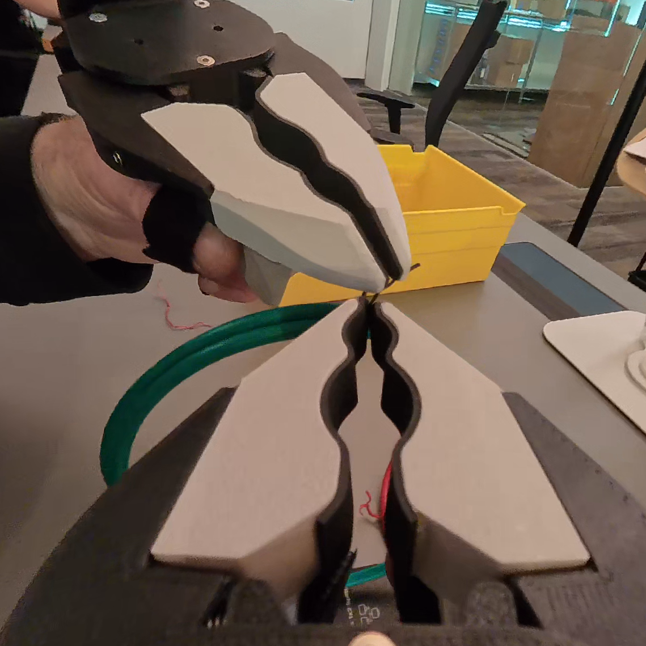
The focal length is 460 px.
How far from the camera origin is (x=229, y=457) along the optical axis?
3.15 inches

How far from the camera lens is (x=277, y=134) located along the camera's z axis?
0.16m

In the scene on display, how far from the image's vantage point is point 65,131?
0.21 m

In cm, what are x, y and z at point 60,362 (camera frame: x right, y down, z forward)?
(-21.0, 3.5, 39.6)

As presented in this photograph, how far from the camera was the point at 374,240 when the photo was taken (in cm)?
14.2

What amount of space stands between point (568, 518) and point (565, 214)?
313.7 cm

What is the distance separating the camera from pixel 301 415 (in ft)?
0.29

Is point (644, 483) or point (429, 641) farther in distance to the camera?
point (644, 483)

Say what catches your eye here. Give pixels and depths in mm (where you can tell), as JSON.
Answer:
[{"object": "grey table", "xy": [3, 483], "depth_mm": 304}, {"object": "green cord", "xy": [179, 359]}]

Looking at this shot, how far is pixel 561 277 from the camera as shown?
581mm

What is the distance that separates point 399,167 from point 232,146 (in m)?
0.54

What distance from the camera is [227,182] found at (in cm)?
14.1

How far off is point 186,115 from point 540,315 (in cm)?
45.6

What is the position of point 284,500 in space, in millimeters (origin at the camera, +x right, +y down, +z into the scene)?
(-6, 28, 71)

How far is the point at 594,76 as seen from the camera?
289.4cm
